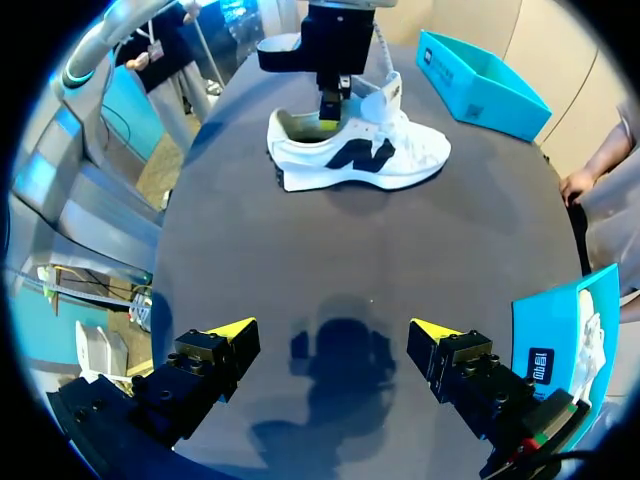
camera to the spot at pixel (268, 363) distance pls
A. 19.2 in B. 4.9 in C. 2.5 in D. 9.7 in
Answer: D.
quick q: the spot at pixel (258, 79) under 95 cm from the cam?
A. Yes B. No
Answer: A.
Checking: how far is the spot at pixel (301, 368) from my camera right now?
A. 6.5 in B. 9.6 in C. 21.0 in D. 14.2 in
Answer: B.
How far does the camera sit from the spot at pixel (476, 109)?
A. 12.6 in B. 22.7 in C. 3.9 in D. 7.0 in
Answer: A.
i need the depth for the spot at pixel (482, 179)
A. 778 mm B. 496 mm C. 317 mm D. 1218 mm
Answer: C.
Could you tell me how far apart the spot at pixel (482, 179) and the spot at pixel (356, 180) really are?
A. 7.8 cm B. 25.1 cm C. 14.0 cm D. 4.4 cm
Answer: B.
